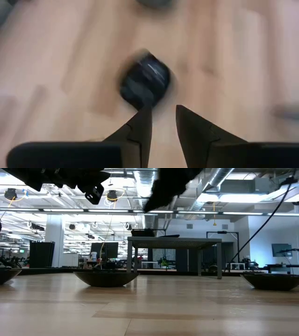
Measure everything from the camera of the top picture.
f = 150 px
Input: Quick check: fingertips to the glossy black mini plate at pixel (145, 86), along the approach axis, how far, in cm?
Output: About 12.9 centimetres
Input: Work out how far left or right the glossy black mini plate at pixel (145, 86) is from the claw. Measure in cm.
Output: Left 1.7 centimetres
